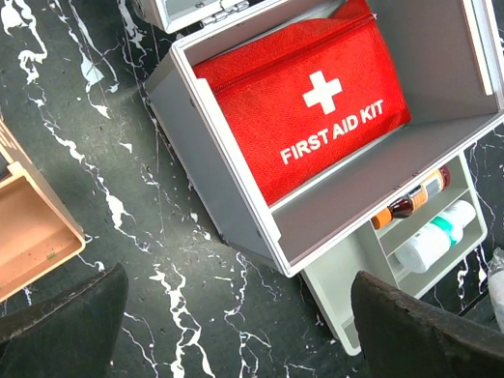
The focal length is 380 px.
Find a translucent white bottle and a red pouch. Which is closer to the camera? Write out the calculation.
Translucent white bottle: pixel (418, 253), depth ≈ 40.4 cm
Red pouch: pixel (307, 93), depth ≈ 33.1 cm
Depths: 33.1 < 40.4
Closer to the camera: red pouch
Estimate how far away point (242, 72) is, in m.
0.32
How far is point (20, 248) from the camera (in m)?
0.29
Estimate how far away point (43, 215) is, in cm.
29.3
